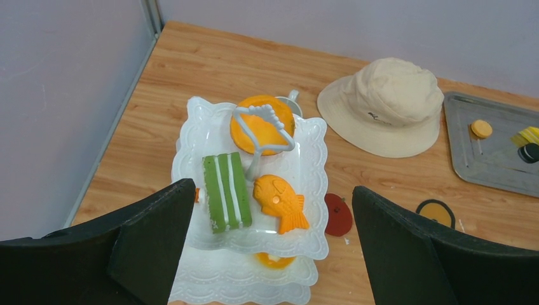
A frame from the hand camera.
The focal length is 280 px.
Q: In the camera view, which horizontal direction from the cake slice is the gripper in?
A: Right.
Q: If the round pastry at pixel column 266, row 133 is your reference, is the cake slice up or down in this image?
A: Down.
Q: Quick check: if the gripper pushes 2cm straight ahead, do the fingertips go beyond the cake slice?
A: No.
